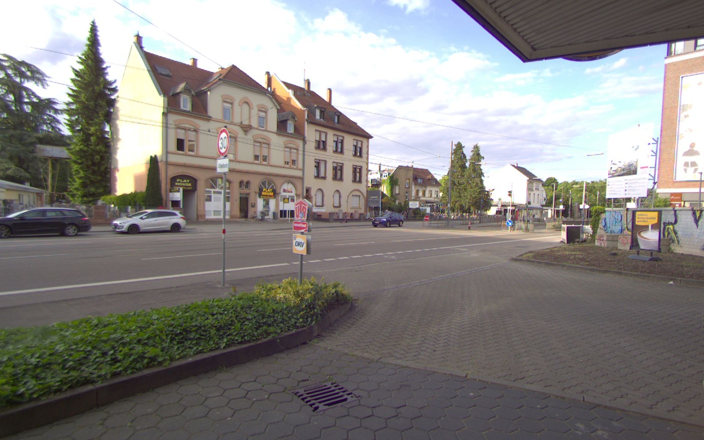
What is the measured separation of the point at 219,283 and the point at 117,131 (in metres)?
37.7

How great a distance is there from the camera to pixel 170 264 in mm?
11110

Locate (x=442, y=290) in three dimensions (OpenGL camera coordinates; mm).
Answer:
(1968, -1472, -8266)

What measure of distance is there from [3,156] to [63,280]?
6516 cm

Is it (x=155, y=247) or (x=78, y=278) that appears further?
(x=155, y=247)

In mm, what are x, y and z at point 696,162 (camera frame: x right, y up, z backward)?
(28064, 4456, -31365)

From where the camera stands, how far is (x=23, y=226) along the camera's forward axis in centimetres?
1971

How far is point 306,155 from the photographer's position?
45.3m

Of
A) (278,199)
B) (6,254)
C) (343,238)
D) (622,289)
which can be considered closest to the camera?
(622,289)

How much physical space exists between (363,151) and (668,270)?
45630mm

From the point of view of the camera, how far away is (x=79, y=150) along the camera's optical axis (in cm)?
3871

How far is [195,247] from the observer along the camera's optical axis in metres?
14.9

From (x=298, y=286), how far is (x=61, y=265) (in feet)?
27.3

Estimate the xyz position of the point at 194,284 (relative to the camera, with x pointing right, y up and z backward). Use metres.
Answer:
(-3.38, -1.33, -8.19)

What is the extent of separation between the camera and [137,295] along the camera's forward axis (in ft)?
23.3

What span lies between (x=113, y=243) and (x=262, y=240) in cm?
606

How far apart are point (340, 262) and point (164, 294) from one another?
20.6 feet

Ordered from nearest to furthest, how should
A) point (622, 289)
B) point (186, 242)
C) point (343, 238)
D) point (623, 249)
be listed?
point (622, 289) → point (623, 249) → point (186, 242) → point (343, 238)

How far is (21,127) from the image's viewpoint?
6484 centimetres

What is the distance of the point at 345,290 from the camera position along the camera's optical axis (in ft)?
24.3

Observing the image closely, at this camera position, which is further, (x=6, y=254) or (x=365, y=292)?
(x=6, y=254)

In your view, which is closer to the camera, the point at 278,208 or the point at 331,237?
the point at 331,237

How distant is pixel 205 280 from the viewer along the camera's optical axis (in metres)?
8.61
